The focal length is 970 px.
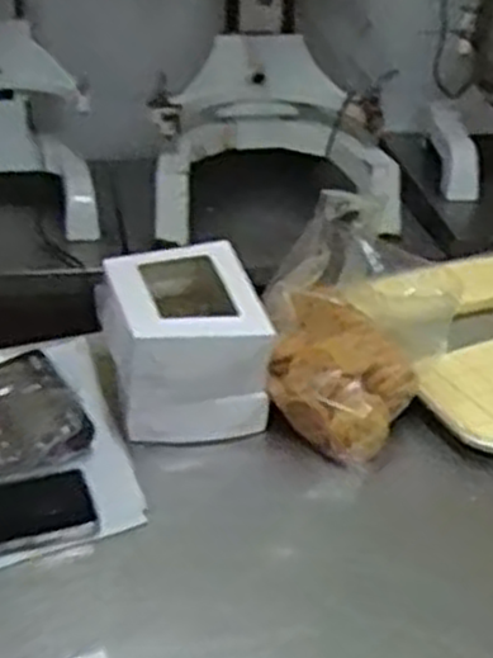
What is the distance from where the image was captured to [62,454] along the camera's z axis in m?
0.842

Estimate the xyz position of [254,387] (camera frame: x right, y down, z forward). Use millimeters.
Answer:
(6, 55, 905)

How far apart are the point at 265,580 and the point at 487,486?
228mm

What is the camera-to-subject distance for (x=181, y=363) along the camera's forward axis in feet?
2.858

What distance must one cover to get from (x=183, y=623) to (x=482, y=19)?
202.5 centimetres

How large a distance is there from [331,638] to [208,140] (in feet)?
6.361

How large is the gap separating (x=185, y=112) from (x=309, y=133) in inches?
13.63

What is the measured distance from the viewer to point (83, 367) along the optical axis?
95.7 cm

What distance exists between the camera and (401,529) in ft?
2.676

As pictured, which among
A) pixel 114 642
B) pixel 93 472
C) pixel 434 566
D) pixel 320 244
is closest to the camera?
pixel 114 642

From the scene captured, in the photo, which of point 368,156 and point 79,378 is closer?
point 79,378

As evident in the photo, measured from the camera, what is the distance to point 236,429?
90.9 centimetres

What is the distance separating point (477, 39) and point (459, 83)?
0.133m

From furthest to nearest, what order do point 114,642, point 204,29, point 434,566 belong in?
1. point 204,29
2. point 434,566
3. point 114,642

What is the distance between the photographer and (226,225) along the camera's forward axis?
2358 mm

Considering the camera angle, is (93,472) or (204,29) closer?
(93,472)

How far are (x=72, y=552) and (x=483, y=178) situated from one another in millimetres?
1964

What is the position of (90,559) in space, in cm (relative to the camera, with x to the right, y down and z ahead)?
(-12.6, 18.6, 77.2)

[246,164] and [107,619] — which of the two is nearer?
[107,619]

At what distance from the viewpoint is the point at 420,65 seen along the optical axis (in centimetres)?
249.3

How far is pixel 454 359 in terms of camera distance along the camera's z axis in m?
0.985

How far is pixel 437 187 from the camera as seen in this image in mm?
2392

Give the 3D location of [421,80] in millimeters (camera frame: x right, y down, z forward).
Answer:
(444, -634, 2531)
